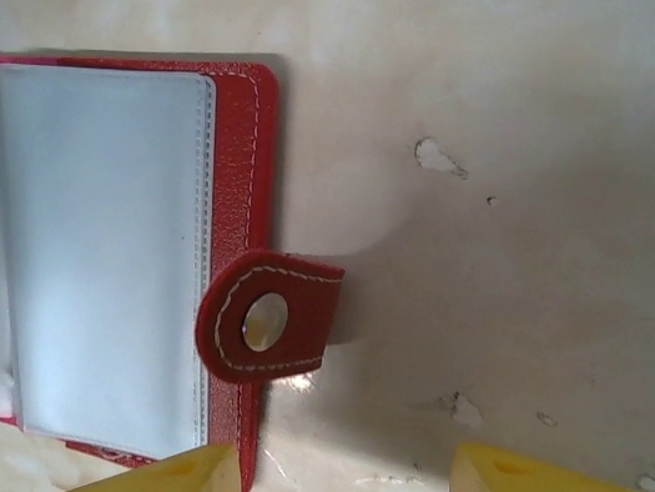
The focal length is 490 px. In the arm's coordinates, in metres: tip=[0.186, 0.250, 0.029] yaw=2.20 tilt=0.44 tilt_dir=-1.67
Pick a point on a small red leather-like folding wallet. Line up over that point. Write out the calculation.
Small red leather-like folding wallet: at (112, 176)
Going straight down, the gripper lands at: (374, 421)
Offset right in the picture: about -0.065 m
Offset up in the picture: about 0.056 m
Picture right, in the arm's axes = (cos(yaw), sin(yaw)) = (cos(2.20), sin(2.20)) = (-0.589, 0.808)
Picture up, in the arm's axes = (-sin(yaw), cos(yaw)) = (-0.808, -0.589)
Move = offset right * picture right + offset up * picture up = -0.065 * (-0.589, 0.808) + 0.056 * (-0.808, -0.589) = (-0.007, -0.086) m
New position = tip + move = (0.186, 0.250) + (-0.007, -0.086) = (0.179, 0.164) m
Distance to move = sqrt((-0.007)^2 + (-0.086)^2) = 0.086 m
Lined up before the move (within 0.02 m)? 0.086 >= 0.02, so no
